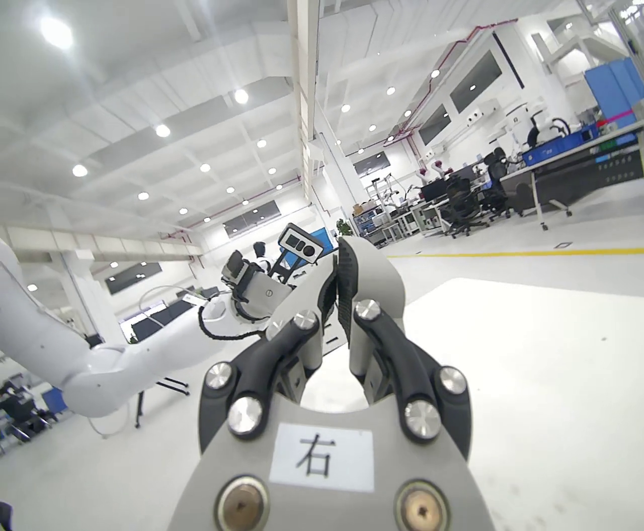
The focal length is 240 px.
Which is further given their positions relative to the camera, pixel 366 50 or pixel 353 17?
pixel 366 50

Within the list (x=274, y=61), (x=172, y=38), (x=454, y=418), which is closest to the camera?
(x=454, y=418)

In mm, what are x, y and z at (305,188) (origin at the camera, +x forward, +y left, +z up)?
(6508, 501, 1806)

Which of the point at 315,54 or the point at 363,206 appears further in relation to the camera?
the point at 363,206

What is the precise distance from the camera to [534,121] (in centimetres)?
310.9

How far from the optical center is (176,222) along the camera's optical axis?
5.866 meters

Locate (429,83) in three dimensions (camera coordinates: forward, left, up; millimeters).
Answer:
(5253, -2390, 3888)

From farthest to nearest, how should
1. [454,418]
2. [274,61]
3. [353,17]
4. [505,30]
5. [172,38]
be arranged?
1. [505,30]
2. [274,61]
3. [353,17]
4. [172,38]
5. [454,418]

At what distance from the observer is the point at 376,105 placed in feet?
16.986

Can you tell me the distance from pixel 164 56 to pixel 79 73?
895 millimetres

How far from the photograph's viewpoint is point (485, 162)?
158.07 inches

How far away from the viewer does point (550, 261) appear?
185.7 centimetres

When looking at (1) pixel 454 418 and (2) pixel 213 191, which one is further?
(2) pixel 213 191

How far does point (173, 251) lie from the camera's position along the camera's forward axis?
5862 mm

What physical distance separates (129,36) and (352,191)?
4030 millimetres

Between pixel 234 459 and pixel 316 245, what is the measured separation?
32.0 cm

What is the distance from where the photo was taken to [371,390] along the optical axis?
0.280ft

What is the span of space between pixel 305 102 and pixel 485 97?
3.762m

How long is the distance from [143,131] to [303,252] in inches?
167.16

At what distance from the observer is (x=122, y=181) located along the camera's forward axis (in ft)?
12.362

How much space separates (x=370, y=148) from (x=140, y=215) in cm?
570.3

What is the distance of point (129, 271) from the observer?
5.623m

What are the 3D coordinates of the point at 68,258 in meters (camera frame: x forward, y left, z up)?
(3.804, 4.425, -0.056)
